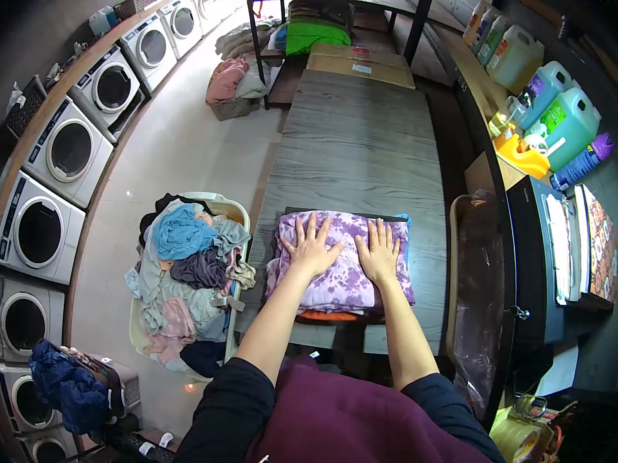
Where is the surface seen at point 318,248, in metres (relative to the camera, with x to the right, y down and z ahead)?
(0.021, 0.038, 0.514)

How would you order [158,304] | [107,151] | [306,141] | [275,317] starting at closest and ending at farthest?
[275,317]
[158,304]
[306,141]
[107,151]

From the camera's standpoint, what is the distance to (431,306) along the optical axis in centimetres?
58.7

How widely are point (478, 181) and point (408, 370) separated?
3.409 feet

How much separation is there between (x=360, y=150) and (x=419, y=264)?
40.9 cm

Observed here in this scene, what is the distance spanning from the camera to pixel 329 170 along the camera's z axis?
0.719 m

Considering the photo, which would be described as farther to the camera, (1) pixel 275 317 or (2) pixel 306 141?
(2) pixel 306 141

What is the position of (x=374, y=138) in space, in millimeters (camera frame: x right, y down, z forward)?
(227, -327, 761)

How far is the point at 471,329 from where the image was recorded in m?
0.569

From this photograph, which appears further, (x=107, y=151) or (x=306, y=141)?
(x=107, y=151)

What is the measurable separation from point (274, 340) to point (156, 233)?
0.464m

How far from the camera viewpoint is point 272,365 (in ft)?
1.005

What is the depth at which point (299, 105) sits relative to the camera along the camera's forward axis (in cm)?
78.2

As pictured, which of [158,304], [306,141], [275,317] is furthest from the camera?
[306,141]

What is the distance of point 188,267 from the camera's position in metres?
0.554

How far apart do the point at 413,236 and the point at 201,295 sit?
24.64 inches

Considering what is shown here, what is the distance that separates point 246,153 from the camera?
1.544 metres

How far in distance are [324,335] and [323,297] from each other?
0.150 meters

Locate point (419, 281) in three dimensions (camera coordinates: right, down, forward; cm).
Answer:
(31.8, 14.0, 62.2)

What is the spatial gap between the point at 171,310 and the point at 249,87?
1.438 meters

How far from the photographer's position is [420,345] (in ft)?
1.119

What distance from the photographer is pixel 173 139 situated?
5.157 feet
